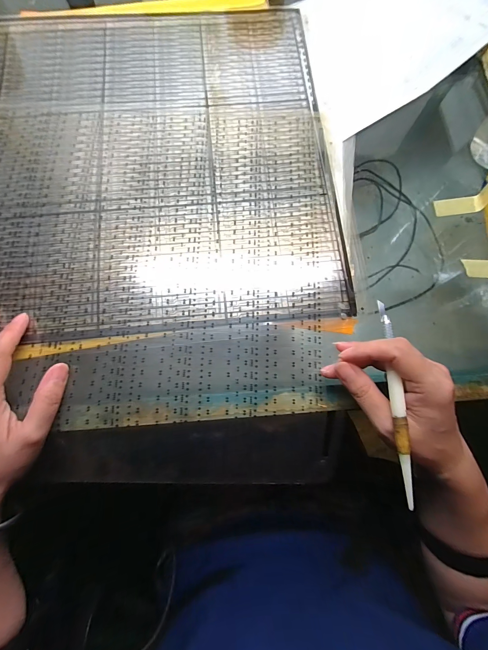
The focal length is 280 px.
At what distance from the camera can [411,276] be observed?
481 mm

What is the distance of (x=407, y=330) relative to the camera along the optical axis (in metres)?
0.461

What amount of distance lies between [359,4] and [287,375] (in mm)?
529

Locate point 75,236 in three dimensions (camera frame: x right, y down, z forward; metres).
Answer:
(-0.172, -0.090, 0.289)

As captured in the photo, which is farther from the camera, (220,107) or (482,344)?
(482,344)

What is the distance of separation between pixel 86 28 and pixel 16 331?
40.7cm

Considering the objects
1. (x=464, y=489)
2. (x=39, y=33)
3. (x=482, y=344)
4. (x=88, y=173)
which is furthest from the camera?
(x=482, y=344)

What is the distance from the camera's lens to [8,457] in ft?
0.727

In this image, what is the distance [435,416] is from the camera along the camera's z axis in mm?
203

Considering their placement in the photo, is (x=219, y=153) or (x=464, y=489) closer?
(x=464, y=489)

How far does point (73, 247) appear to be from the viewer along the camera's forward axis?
286mm

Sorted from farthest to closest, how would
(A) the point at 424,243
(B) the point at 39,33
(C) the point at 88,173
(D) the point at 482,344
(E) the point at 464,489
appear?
1. (A) the point at 424,243
2. (D) the point at 482,344
3. (B) the point at 39,33
4. (C) the point at 88,173
5. (E) the point at 464,489

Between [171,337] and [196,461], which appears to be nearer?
[171,337]

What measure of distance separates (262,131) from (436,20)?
0.984 ft

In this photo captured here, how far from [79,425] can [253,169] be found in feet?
1.026

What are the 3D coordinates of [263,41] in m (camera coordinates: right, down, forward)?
(0.025, -0.369, 0.368)

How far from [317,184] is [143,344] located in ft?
0.821

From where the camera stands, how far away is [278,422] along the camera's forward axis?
0.441 m

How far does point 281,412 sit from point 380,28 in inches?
20.63

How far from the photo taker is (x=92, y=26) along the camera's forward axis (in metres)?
0.367

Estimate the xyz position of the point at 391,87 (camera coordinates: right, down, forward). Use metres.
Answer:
(0.184, -0.296, 0.352)

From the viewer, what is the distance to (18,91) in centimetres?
34.1

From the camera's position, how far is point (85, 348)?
0.264 metres
